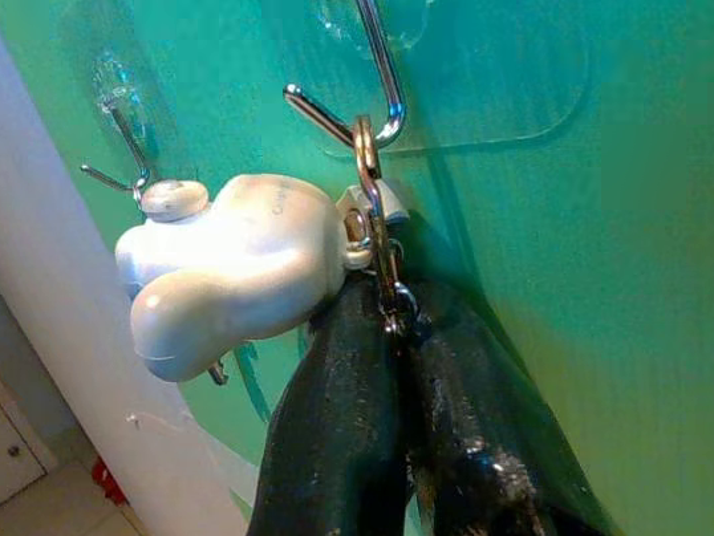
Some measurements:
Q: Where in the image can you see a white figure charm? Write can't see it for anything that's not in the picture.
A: (230,269)
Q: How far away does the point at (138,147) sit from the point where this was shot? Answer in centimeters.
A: 16.5 centimeters.
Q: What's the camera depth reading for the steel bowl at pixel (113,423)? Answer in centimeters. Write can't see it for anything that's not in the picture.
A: can't see it
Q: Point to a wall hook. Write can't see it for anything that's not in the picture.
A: (381,67)
